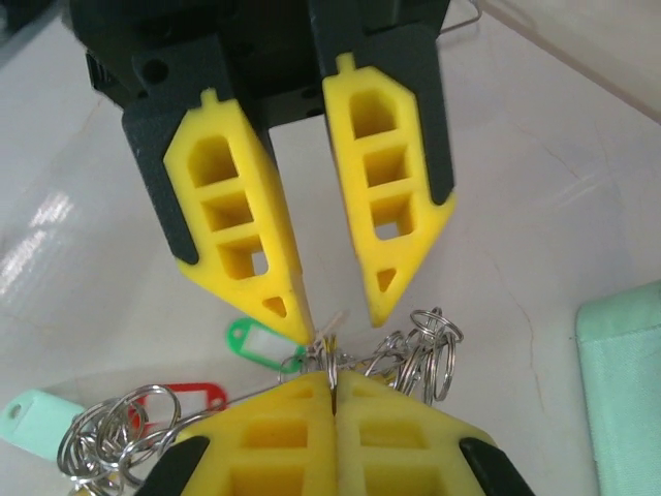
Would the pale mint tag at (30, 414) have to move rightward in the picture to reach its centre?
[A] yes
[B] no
[A]
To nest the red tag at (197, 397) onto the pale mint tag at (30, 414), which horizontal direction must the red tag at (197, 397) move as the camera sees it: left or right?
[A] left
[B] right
[A]
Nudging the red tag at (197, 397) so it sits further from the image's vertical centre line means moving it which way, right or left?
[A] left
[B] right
[A]
